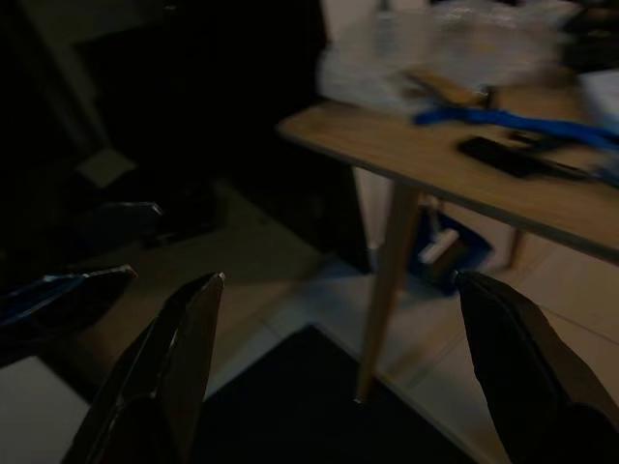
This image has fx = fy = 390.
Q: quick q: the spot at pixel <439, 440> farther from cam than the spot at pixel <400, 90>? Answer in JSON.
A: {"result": true}
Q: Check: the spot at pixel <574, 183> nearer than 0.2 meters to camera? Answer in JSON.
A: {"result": false}
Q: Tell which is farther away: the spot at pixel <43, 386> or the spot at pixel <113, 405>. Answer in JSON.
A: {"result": "spot at pixel <43, 386>"}
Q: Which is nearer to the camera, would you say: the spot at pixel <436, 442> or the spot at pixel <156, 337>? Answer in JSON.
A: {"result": "spot at pixel <156, 337>"}
